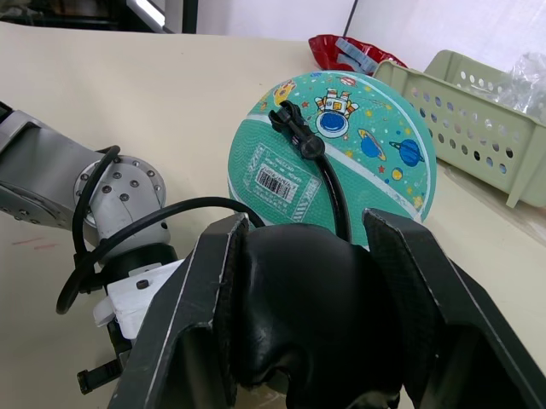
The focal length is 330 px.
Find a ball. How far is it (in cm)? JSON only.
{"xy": [380, 149], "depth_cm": 21.6}
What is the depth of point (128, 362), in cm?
5.4
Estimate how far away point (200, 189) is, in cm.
34.4
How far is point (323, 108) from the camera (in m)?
0.223
